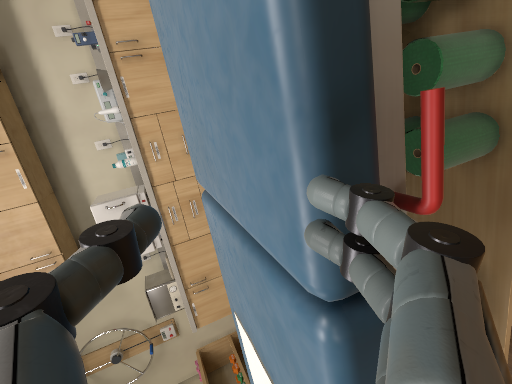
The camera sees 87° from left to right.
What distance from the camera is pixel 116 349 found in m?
2.51

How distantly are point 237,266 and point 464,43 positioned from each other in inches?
20.51

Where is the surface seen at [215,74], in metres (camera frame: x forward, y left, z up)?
(0.318, 0.048, 0.138)

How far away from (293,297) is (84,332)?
112.89 inches

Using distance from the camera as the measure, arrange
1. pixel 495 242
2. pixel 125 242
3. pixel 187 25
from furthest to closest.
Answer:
1. pixel 495 242
2. pixel 187 25
3. pixel 125 242

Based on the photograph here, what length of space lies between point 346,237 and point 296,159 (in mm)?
99

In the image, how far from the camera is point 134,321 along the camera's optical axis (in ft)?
8.40

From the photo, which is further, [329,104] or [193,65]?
[193,65]

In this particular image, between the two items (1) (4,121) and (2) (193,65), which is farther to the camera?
(1) (4,121)

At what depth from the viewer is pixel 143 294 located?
2539 millimetres

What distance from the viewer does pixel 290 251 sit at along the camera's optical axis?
0.26m

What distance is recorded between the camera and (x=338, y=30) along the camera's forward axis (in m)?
0.18

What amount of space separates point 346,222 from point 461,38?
446mm

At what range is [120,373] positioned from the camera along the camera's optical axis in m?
2.62

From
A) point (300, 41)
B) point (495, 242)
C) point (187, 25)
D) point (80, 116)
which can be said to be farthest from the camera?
point (80, 116)

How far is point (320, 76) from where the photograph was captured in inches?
7.16

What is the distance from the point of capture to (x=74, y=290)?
0.08m

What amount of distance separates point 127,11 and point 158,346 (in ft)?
9.31

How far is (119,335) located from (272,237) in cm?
289.7

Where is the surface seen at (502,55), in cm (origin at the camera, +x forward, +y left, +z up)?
(41.2, -37.6, 20.8)

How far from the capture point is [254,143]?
0.865 ft

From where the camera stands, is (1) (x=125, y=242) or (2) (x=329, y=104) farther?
(2) (x=329, y=104)

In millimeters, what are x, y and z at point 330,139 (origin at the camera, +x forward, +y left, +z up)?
(195, -54, 38)
